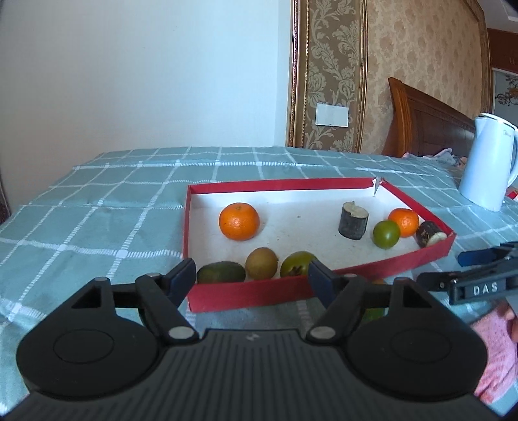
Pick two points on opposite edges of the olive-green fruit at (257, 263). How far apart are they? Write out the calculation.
Actual span ≈ 2.7 cm
Edges: (245, 263), (277, 263)
Apparent span = 277 − 245 = 32 px
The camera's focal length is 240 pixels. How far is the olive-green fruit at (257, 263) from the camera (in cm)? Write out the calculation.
Distance from the camera = focal length × actual span / apparent span = 240 × 2.7 / 32 = 20.2 cm
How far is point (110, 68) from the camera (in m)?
0.640
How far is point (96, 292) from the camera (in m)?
0.079
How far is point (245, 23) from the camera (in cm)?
72.2
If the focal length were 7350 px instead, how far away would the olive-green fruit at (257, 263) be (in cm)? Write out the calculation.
Distance from the camera = focal length × actual span / apparent span = 7350 × 2.7 / 32 = 620.2 cm
